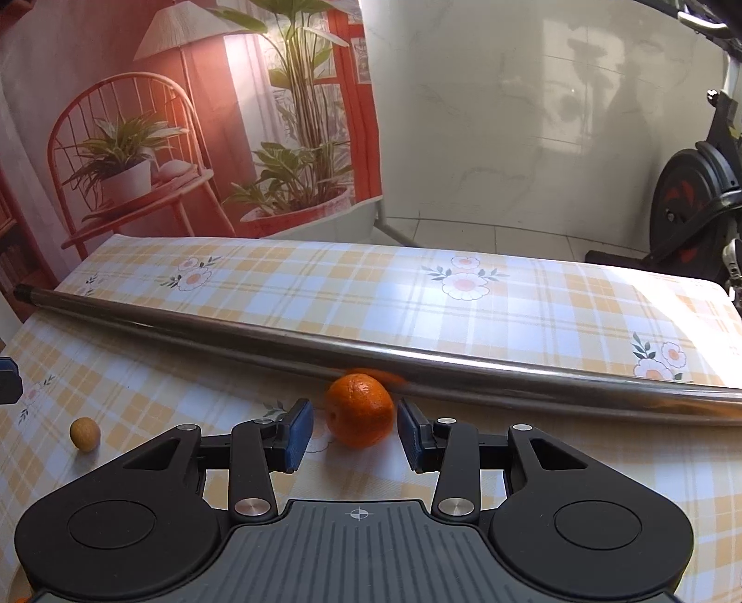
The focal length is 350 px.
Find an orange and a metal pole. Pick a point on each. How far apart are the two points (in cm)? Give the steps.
Orange: pixel (359, 409), depth ≈ 17.0 cm
Metal pole: pixel (454, 377), depth ≈ 18.6 cm
Offset in the image plane ≈ 5.4 cm
Depth offset = 18.6 − 17.0 = 1.6 cm
Distance = √(offset in the image plane² + depth offset²) = √(5.4² + 1.6²) = 5.6 cm
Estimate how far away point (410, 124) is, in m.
1.04
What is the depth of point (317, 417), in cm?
20.7
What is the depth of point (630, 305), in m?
0.23
